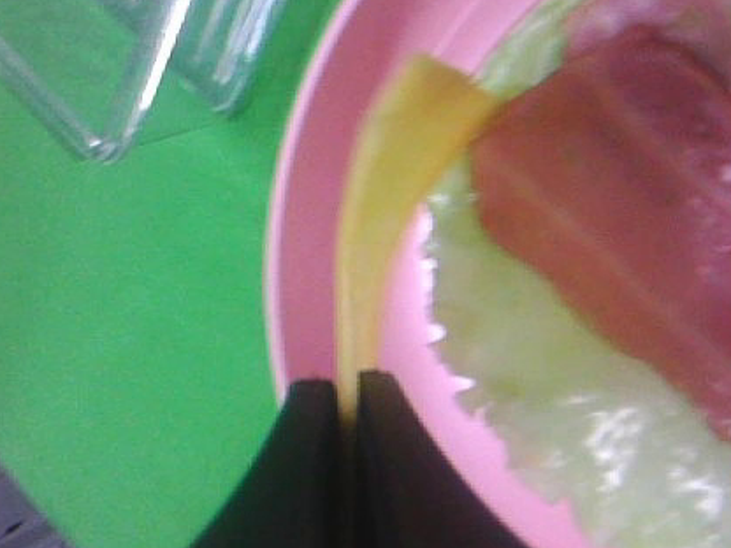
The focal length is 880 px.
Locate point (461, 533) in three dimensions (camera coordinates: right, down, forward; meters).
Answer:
(0.009, 0.023, 0.081)

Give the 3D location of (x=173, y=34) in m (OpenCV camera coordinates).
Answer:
(-0.046, -0.058, 0.206)

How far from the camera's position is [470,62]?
192 mm

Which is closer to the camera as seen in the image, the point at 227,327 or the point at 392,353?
the point at 392,353

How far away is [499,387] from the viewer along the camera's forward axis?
7.64 inches

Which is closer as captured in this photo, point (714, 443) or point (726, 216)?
point (726, 216)

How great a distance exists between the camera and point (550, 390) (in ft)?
0.622

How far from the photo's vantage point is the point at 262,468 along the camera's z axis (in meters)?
0.093

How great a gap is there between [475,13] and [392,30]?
0.73 inches

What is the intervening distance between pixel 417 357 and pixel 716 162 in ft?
0.297

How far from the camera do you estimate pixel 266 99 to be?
0.252 meters

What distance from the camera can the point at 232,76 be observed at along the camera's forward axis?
0.256 m

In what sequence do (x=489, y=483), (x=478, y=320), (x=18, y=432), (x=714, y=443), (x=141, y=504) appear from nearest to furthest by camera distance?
(x=714, y=443), (x=478, y=320), (x=489, y=483), (x=141, y=504), (x=18, y=432)

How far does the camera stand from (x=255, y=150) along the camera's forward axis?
25.9 centimetres

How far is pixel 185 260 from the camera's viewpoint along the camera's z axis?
0.287m

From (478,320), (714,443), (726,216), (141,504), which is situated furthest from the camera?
(141,504)

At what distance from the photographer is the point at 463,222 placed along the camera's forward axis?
0.187 metres

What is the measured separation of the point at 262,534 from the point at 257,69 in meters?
0.191

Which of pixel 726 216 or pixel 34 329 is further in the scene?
pixel 34 329

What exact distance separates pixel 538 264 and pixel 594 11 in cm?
4.9

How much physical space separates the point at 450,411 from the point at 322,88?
0.082 m

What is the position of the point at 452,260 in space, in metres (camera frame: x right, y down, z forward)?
(0.019, -0.003, 0.192)

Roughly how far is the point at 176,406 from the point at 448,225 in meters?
0.151
